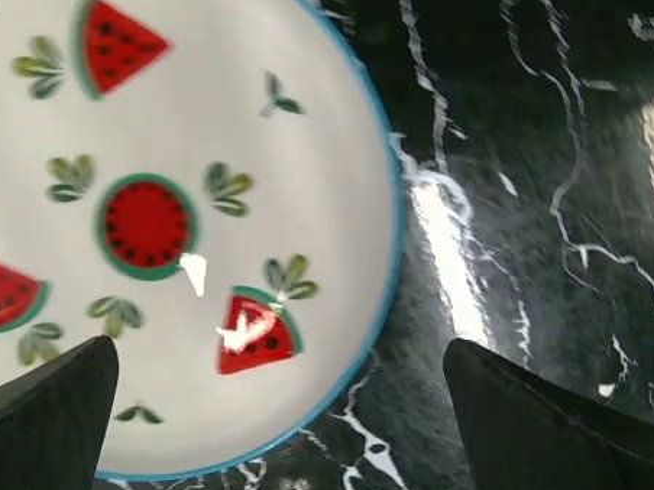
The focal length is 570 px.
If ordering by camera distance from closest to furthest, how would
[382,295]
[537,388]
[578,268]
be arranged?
[537,388], [382,295], [578,268]

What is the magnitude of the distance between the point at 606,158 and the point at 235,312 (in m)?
0.15

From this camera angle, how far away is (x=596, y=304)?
0.23m

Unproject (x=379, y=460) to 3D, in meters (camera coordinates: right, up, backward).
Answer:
(0.023, -0.093, -0.239)

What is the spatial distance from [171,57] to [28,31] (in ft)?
0.18

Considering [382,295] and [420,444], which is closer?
[382,295]

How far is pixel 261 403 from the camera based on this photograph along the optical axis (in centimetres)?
22.2

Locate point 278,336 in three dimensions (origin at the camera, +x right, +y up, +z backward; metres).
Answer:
(-0.019, -0.036, -0.222)

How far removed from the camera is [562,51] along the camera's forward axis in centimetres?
21.8

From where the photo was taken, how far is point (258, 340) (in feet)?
0.73

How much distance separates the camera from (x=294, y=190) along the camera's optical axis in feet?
0.71

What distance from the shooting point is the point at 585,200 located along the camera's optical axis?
22.5cm

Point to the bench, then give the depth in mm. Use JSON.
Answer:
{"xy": [551, 146], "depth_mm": 222}

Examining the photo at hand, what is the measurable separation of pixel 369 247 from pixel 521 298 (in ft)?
0.22

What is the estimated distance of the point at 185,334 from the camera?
0.22m

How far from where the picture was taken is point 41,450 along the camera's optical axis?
0.317 ft

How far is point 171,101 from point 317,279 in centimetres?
8.7

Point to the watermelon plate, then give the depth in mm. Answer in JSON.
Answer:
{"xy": [117, 190], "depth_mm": 216}

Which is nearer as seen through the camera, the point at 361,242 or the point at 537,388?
the point at 537,388
